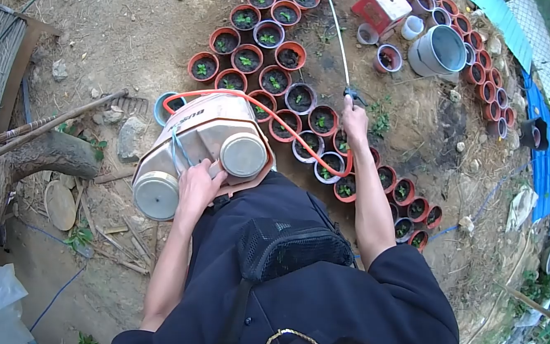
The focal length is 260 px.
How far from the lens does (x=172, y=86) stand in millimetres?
1372

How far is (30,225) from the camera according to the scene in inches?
52.01

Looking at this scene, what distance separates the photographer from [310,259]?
364 millimetres

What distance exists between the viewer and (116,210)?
1368mm

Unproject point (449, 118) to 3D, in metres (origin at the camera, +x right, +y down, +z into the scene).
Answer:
(1.243, -0.364, 1.474)

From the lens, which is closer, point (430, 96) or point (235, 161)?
point (235, 161)

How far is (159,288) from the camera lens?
404 mm

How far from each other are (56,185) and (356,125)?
186.5 centimetres

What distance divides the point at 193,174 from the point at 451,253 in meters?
2.197

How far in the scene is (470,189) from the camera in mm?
1615

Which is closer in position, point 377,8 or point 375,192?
point 375,192

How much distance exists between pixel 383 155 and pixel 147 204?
137.2cm

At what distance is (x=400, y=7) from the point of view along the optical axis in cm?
109.2

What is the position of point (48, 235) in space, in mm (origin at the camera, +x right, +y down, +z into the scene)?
(-1704, 505, 1315)

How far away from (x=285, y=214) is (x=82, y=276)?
5.611ft

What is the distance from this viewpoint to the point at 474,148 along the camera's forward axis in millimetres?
1533

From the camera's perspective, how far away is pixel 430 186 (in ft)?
5.177

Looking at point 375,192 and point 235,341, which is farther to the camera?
point 375,192

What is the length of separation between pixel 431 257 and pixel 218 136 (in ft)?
6.527

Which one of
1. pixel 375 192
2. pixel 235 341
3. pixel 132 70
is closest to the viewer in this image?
pixel 235 341

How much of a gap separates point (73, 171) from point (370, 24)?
1986mm

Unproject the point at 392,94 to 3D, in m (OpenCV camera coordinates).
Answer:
(0.751, -0.485, 1.442)

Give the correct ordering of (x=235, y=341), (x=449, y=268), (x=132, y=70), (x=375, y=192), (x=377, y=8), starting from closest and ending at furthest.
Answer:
(x=235, y=341) < (x=375, y=192) < (x=377, y=8) < (x=132, y=70) < (x=449, y=268)
